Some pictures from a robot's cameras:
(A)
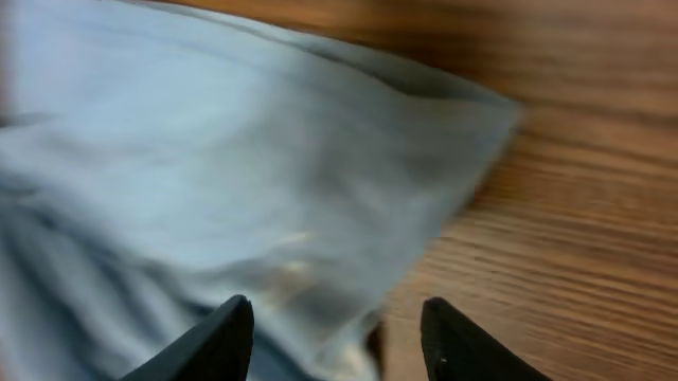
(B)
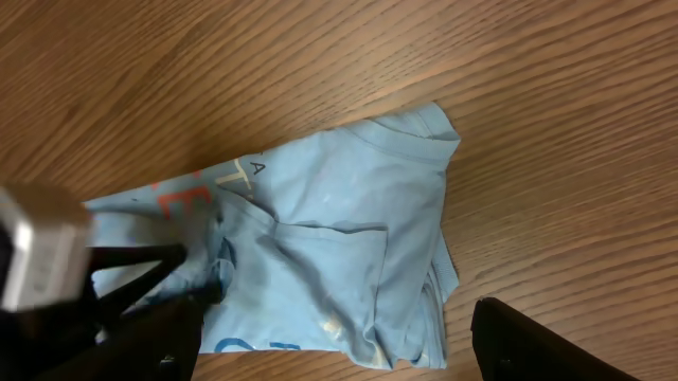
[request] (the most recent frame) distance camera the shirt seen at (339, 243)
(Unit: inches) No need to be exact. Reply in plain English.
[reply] That's 11 inches.
